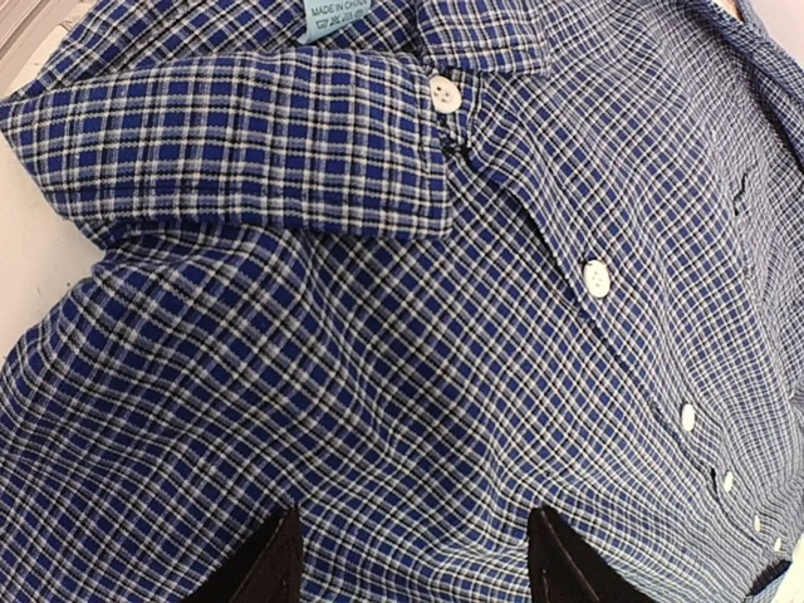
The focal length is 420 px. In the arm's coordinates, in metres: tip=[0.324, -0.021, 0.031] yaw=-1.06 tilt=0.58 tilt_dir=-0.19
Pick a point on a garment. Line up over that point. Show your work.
Garment: at (372, 307)
Spot straight below the gripper: (403, 518)
Offset right in the image ~ -0.008 m
Offset up in the image ~ 0.054 m
Image right, in the arm's axes = (cos(yaw), sin(yaw)) = (cos(-1.06), sin(-1.06)) = (0.489, -0.872)
Image up, in the arm's axes = (-sin(yaw), cos(yaw)) = (0.872, 0.489)
Move = offset right * image right + offset up * image up = -0.008 * (0.489, -0.872) + 0.054 * (0.872, 0.489) = (0.043, 0.033) m
New position = tip + move = (0.324, -0.021) + (0.043, 0.033) = (0.367, 0.012) m
Length of the move = sqrt(0.043**2 + 0.033**2) = 0.054 m
Lined up to begin with (within 0.02 m)? 0.054 >= 0.02, so no
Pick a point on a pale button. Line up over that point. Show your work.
Pale button: at (445, 93)
Spot straight below the gripper: (403, 518)
Offset right in the image ~ 0.012 m
Offset up in the image ~ 0.109 m
Image right, in the arm's axes = (cos(yaw), sin(yaw)) = (cos(-1.06), sin(-1.06)) = (0.489, -0.872)
Image up, in the arm's axes = (-sin(yaw), cos(yaw)) = (0.872, 0.489)
Move = offset right * image right + offset up * image up = 0.012 * (0.489, -0.872) + 0.109 * (0.872, 0.489) = (0.101, 0.043) m
New position = tip + move = (0.324, -0.021) + (0.101, 0.043) = (0.425, 0.022) m
Length of the move = sqrt(0.101**2 + 0.043**2) = 0.110 m
Lined up to begin with (within 0.02 m)? 0.110 >= 0.02, so no
